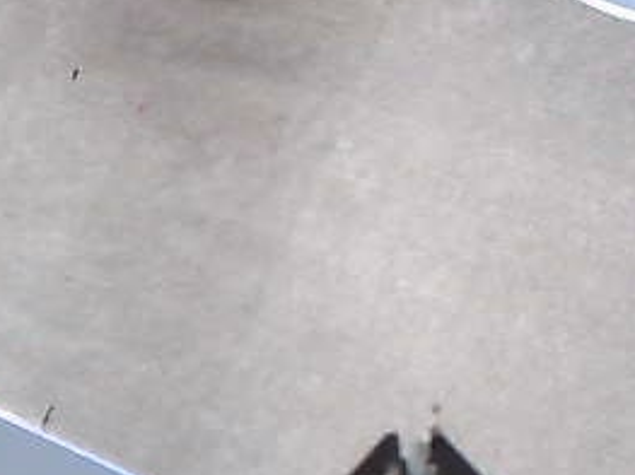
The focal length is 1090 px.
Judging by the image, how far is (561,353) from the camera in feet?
1.277

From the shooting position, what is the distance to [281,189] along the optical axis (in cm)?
45.6

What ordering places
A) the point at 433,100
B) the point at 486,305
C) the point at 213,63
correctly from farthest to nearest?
the point at 213,63
the point at 433,100
the point at 486,305

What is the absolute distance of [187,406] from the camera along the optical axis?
0.448m

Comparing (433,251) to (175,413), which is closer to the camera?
(433,251)

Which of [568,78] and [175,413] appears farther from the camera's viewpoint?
[175,413]

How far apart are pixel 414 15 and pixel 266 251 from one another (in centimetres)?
11.6

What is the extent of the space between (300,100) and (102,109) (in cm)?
10.0

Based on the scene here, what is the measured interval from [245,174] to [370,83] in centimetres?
6.6

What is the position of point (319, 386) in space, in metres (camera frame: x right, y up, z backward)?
(0.001, -0.059, -0.426)

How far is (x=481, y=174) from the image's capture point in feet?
1.379

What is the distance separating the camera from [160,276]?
1.541 ft

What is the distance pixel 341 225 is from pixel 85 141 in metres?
0.137

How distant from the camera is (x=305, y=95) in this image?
0.463 meters

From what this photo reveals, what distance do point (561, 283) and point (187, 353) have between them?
15.8 centimetres

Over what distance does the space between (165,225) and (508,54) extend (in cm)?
16.3

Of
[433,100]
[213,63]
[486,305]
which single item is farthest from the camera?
[213,63]

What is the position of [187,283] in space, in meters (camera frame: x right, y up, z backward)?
(-0.054, -0.019, -0.463)

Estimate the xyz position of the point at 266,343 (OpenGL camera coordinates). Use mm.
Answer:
(-20, -43, -441)

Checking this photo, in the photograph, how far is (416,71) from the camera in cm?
44.4

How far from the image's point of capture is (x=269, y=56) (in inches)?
18.74

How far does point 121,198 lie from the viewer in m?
0.488
